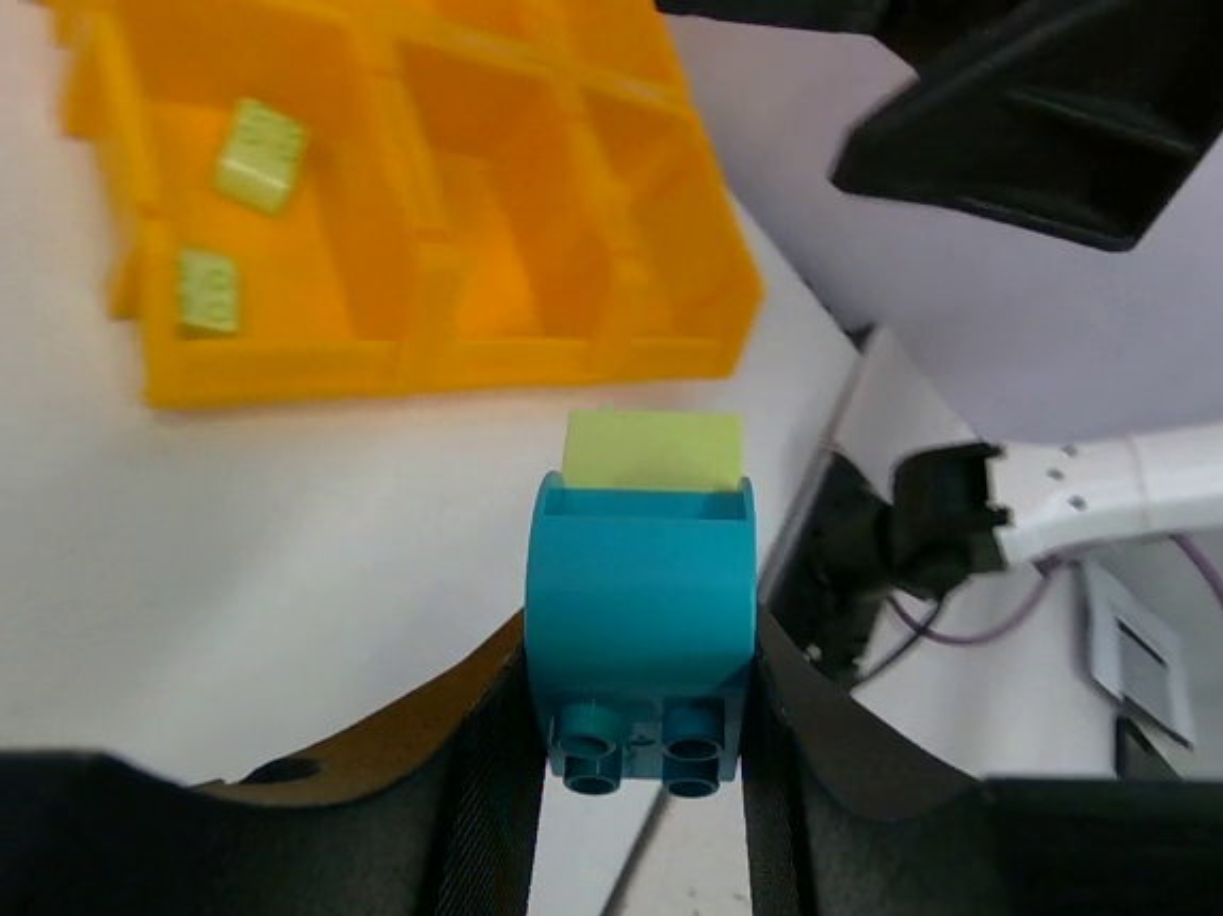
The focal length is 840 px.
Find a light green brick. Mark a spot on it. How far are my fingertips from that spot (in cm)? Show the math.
Where the fingertips would meet: at (645, 616), depth: about 14.9 cm
Light green brick: at (263, 154), depth: about 40.5 cm
Forward = object depth - fingertip depth = 40.5 - 14.9 = 25.6 cm
Right of the fingertips: about -19.8 cm
Down from the fingertips: about -19.5 cm
Total distance = sqrt(forward^2 + right^2 + down^2) = sqrt(25.6^2 + (-19.8)^2 + (-19.5)^2) = 37.8 cm
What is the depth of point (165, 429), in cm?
35.7
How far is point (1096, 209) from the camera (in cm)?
18.9
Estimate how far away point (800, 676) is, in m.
0.109
